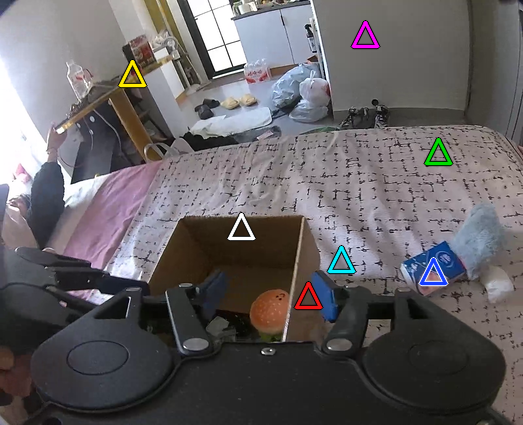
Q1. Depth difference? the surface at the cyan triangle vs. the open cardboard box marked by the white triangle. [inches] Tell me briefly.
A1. Just about 1.7 inches.

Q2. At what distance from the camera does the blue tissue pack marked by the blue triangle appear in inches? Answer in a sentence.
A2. It's roughly 9.4 inches from the lens.

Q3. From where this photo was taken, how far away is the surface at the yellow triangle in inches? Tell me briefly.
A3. Roughly 26.3 inches.

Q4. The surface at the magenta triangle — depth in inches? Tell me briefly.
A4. Approximately 37.9 inches.

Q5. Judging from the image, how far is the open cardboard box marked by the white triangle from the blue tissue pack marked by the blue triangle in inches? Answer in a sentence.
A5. They're about 9.2 inches apart.

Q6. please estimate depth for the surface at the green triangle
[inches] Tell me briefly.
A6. Somewhere near 14.7 inches.

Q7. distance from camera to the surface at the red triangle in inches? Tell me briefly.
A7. Estimated at 8.9 inches.

